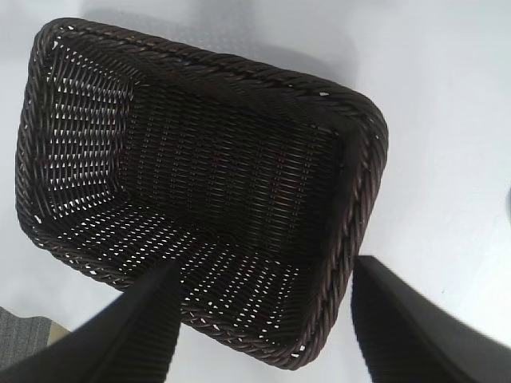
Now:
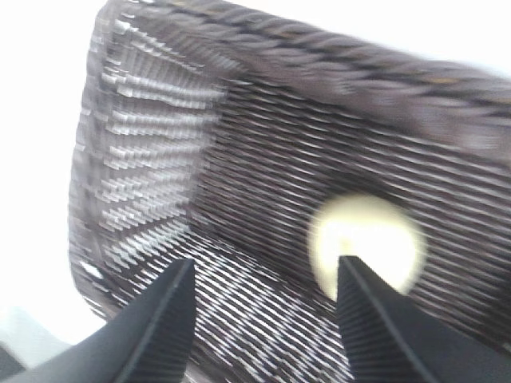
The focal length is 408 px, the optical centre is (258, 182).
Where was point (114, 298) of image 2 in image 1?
[52, 230]
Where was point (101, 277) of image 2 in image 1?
[41, 222]
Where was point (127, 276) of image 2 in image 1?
[60, 218]
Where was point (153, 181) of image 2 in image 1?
[77, 153]
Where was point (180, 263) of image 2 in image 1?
on the gripper
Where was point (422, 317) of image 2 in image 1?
on the gripper
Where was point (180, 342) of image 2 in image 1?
on the gripper
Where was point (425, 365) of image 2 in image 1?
on the gripper
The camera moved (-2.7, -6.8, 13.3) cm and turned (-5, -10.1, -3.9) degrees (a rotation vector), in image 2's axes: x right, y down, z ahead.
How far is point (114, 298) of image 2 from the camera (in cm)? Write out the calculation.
In image 1: (52, 230)
Lens distortion: small
With the camera's turn undone = (52, 230) rotated by (5, 10.1, 3.9) degrees = (135, 181)
Shift in y = 181 - 298 = -117 px
Pixels from centre = 181 - 182 = -1 px
Depth = (focal length · move down - pixels from centre · move ahead) / shift = (408 · (-6.8) - (-1) · 13.3) / (-117) = (-2774.4 - (-13.3)) / (-117) = -2761.1 / (-117) = 23.6 cm
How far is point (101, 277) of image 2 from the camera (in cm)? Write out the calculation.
In image 1: (41, 222)
Lens distortion: small
With the camera's turn undone = (41, 222) rotated by (5, 10.1, 3.9) degrees = (126, 173)
Shift in y = 173 - 277 = -104 px
Pixels from centre = 173 - 182 = -9 px
Depth = (focal length · move down - pixels from centre · move ahead) / shift = (408 · (-6.8) - (-9) · 13.3) / (-104) = (-2774.4 - (-119.7)) / (-104) = -2654.7 / (-104) = 25.5 cm
